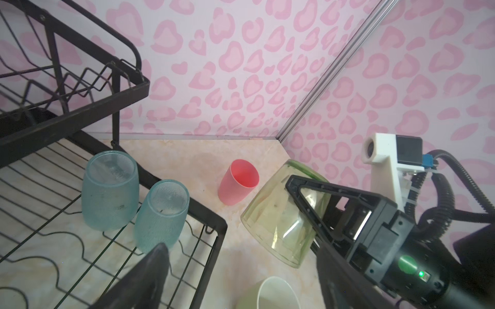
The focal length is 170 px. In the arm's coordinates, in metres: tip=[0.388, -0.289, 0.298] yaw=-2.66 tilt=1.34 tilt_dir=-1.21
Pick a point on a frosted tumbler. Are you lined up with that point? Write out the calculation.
Frosted tumbler: pixel (160, 211)
Where the gripper would land if lowered straight down: below the image
Offset right in the image: about -0.044 m
Offset up in the image: about 0.091 m
Image right, in the arm's axes = (cos(yaw), sin(yaw)) = (cos(-2.66), sin(-2.66)) = (-0.886, -0.463)
Image up, in the arm's axes = (-sin(yaw), cos(yaw)) = (0.463, -0.886)
Move = offset right * image right + offset up * image up = -0.044 * (-0.886, -0.463) + 0.091 * (0.463, -0.886) = (0.081, -0.060) m
New position = tip + move = (0.388, -0.289) + (0.081, -0.060) = (0.469, -0.349) m
Length of the move = sqrt(0.081^2 + (-0.060)^2) = 0.101 m
Lined up (within 0.02 m)? 0.101 >= 0.02, so no
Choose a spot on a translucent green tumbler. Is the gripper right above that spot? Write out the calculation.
Translucent green tumbler: pixel (267, 223)
Where the gripper would land if lowered straight down: below the image
Offset right in the image: about 0.060 m
Offset up in the image: about 0.054 m
Image right, in the arm's axes = (cos(yaw), sin(yaw)) = (cos(-2.66), sin(-2.66)) = (-0.886, -0.463)
Image up, in the arm's axes = (-sin(yaw), cos(yaw)) = (0.463, -0.886)
Move = offset right * image right + offset up * image up = 0.060 * (-0.886, -0.463) + 0.054 * (0.463, -0.886) = (-0.028, -0.076) m
New position = tip + move = (0.388, -0.289) + (-0.028, -0.076) = (0.360, -0.365) m
Length of the move = sqrt((-0.028)^2 + (-0.076)^2) = 0.081 m
Lined up (within 0.02 m)? 0.081 >= 0.02, so no
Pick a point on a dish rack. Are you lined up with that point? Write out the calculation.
Dish rack: pixel (209, 213)
Where the gripper would land if lowered straight down: below the image
Offset right in the image: about 0.045 m
Offset up in the image: about 0.151 m
Image right, in the arm's axes = (cos(yaw), sin(yaw)) = (cos(-2.66), sin(-2.66)) = (-0.886, -0.463)
Image up, in the arm's axes = (-sin(yaw), cos(yaw)) = (0.463, -0.886)
Move = offset right * image right + offset up * image up = 0.045 * (-0.886, -0.463) + 0.151 * (0.463, -0.886) = (0.030, -0.155) m
New position = tip + move = (0.388, -0.289) + (0.030, -0.155) = (0.418, -0.444) m
Length of the move = sqrt(0.030^2 + (-0.155)^2) = 0.158 m
Lined up (within 0.02 m)? 0.158 >= 0.02, so no
